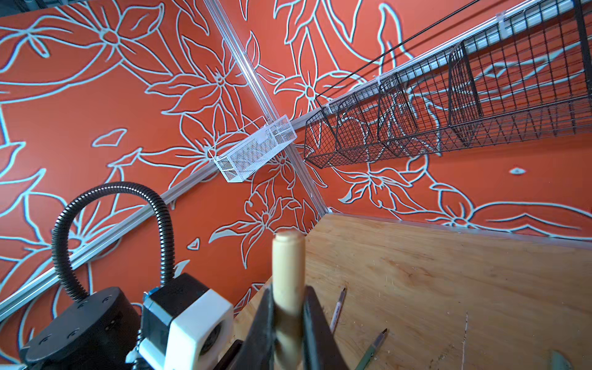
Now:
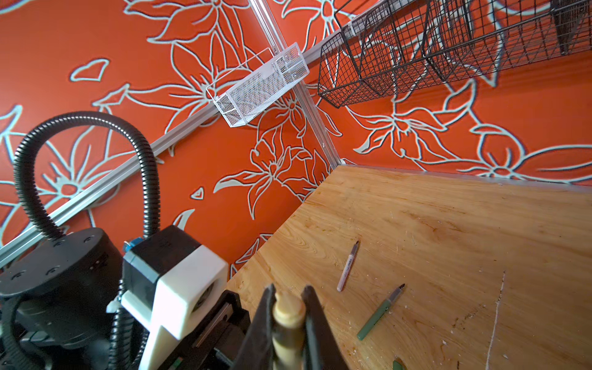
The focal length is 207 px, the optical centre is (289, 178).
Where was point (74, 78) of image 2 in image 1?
[95, 144]
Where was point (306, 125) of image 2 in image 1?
[295, 178]
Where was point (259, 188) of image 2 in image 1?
[252, 237]
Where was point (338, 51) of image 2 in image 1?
[320, 121]
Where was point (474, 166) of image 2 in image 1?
[438, 216]
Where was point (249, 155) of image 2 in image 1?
[243, 206]
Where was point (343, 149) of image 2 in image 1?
[329, 199]
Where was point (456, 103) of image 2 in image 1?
[415, 166]
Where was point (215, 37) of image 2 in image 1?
[218, 109]
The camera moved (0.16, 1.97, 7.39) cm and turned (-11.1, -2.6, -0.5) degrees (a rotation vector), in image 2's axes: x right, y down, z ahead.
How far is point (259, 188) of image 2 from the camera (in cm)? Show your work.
Same point in image 1: (252, 237)
Lens distortion: small
With the camera's turn undone = (252, 237) rotated by (11.1, 2.6, 0.5) degrees = (262, 195)
Shift in y = 195 - 188 = 7 px, too small to triangulate
Depth by eye ~ 73.6 cm
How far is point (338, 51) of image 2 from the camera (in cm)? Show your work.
Same point in image 1: (320, 121)
Lens distortion: small, but non-square pixels can throw off triangulation
Depth by eye ~ 54.8 cm
